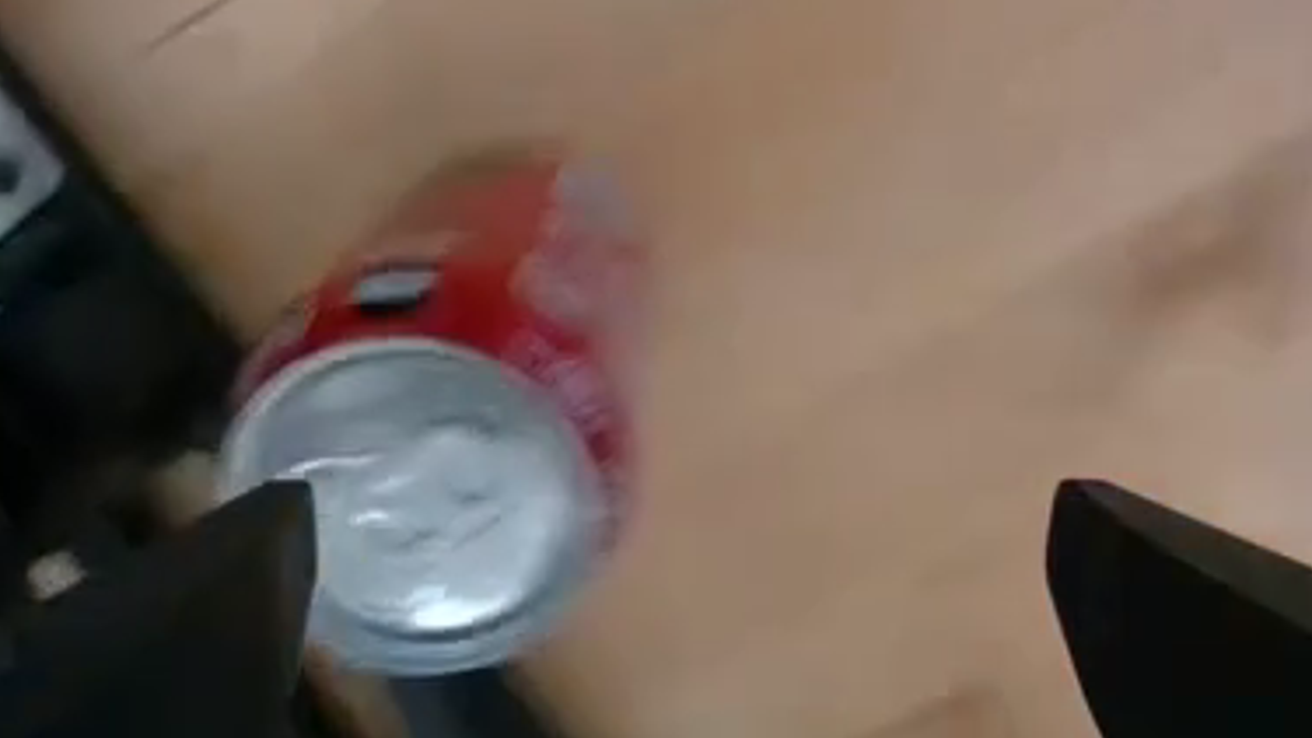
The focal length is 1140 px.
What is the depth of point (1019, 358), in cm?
28.7
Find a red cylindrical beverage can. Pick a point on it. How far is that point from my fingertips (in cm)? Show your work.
Where the fingertips would meet: at (671, 528), depth ≈ 11.0 cm
Red cylindrical beverage can: at (435, 375), depth ≈ 16.9 cm
Forward = object depth − fingertip depth = 16.9 − 11.0 = 5.9 cm
Right of the fingertips ≈ -3.0 cm
Down from the fingertips ≈ -1.2 cm
Straight-line distance = √(forward² + right² + down²) = √(5.9² + (-3.0)² + (-1.2)²) = 6.7 cm
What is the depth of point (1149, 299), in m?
0.28
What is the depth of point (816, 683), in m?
0.33
